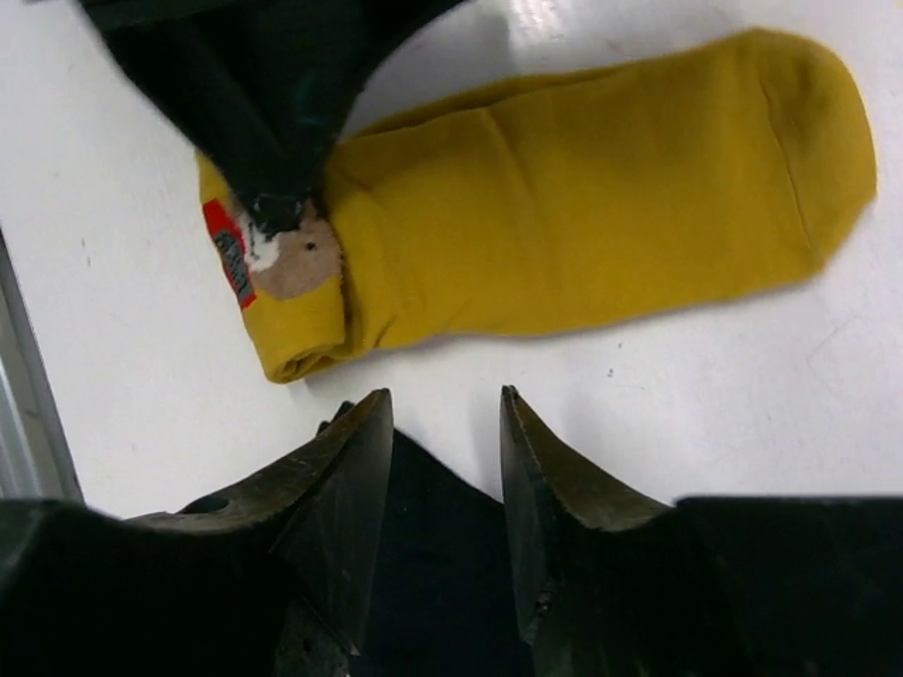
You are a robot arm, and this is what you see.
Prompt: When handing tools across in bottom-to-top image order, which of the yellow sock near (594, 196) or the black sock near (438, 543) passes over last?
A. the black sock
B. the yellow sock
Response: B

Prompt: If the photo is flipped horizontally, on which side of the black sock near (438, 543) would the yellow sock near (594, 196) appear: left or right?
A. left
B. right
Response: A

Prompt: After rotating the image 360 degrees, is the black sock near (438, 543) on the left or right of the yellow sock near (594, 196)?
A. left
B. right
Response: A

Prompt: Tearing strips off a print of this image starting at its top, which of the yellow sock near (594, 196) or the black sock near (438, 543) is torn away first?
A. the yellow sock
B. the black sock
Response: A

